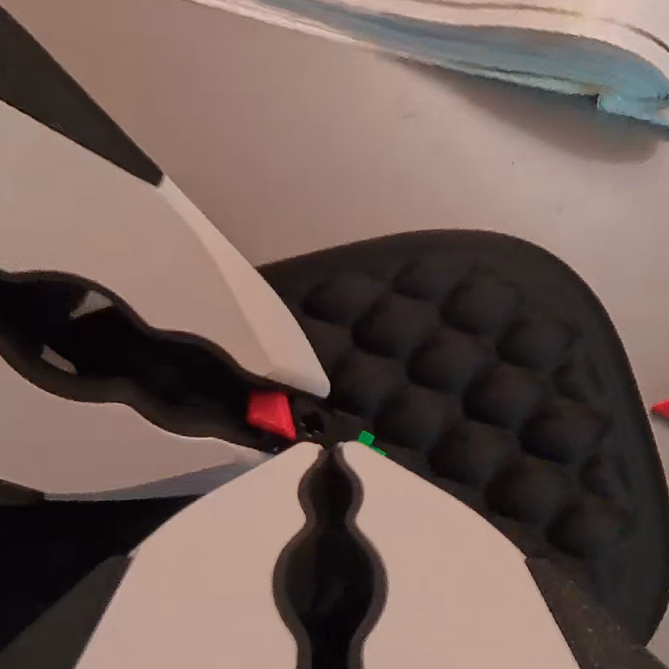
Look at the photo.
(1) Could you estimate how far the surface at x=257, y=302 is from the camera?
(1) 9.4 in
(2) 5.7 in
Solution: 2
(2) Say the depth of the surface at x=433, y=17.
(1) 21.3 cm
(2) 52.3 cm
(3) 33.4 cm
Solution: 1
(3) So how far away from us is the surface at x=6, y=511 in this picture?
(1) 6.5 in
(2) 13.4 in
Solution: 1
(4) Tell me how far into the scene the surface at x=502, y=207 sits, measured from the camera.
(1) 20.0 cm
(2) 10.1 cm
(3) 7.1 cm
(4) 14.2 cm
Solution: 1
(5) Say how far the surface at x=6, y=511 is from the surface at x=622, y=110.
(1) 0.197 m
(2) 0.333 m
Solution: 1
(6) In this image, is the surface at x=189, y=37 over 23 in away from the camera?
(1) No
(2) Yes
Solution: 1
